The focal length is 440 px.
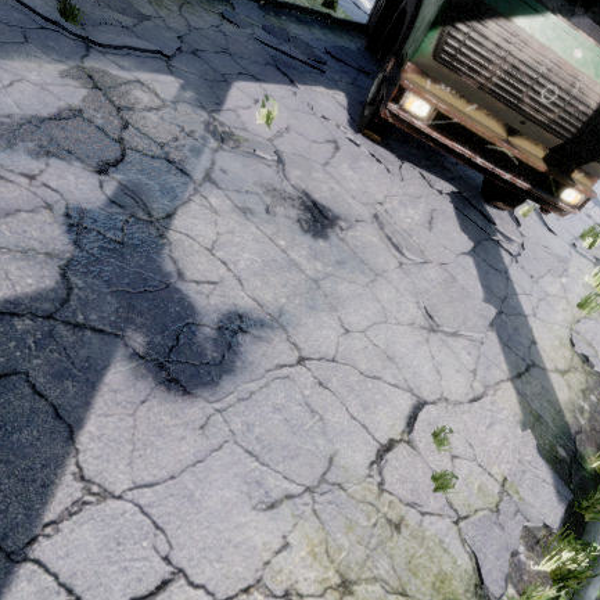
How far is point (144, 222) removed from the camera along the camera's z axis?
12.3 feet

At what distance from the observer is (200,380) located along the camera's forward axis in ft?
9.75

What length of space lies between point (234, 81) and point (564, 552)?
629cm

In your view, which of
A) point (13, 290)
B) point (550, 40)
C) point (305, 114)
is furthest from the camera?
point (305, 114)

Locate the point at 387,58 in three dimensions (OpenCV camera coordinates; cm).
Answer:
(130, -349, 656)

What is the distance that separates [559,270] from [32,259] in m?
6.68

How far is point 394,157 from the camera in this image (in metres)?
6.70

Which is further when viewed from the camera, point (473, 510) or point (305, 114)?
point (305, 114)

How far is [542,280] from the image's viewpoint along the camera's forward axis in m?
6.13

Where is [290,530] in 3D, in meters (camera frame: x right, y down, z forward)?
(-0.05, 1.34, 2.52)

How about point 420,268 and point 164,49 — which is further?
point 164,49

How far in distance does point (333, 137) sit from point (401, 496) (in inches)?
194

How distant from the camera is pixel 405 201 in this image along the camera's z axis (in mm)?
5812

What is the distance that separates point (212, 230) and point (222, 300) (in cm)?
79

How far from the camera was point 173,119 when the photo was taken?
4.92 metres

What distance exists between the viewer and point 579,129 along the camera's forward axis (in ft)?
15.6

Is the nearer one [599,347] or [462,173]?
[599,347]

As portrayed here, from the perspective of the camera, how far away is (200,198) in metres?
4.22

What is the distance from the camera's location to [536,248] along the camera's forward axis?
671 centimetres

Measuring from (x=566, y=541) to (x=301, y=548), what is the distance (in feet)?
6.45

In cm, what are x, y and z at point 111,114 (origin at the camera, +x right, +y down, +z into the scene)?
(-174, -173, 454)

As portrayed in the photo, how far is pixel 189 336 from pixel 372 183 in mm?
3602

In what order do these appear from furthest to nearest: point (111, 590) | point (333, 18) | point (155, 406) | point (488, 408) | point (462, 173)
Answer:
point (333, 18)
point (462, 173)
point (488, 408)
point (155, 406)
point (111, 590)
